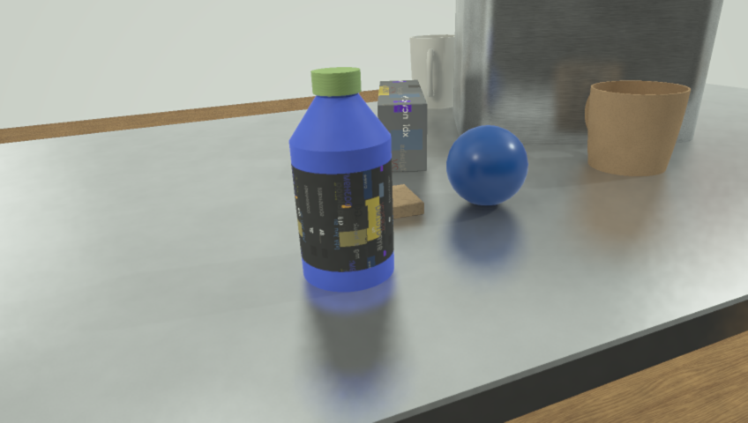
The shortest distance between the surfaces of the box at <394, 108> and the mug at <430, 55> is 13.6 cm.
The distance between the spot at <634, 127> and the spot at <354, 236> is 33.2 cm.
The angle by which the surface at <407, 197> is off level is 0 degrees.
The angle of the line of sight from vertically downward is 67 degrees.
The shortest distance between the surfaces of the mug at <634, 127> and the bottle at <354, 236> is 27.9 cm.
